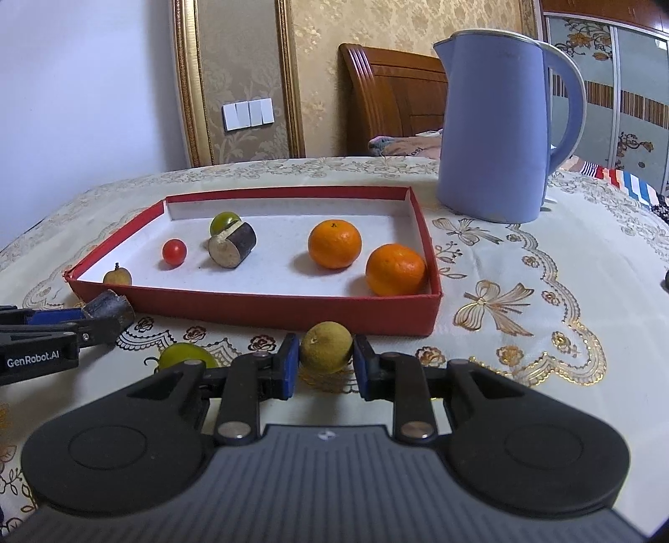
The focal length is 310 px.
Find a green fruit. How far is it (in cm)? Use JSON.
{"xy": [224, 219], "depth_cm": 30.3}
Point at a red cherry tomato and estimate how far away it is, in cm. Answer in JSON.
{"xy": [175, 247], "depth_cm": 28.1}
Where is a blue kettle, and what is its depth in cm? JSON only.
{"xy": [498, 163], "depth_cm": 30.5}
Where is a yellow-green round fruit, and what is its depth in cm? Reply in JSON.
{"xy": [326, 346], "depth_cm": 13.3}
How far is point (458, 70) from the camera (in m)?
0.29
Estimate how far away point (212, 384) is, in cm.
8.8
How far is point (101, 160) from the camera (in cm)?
79.2
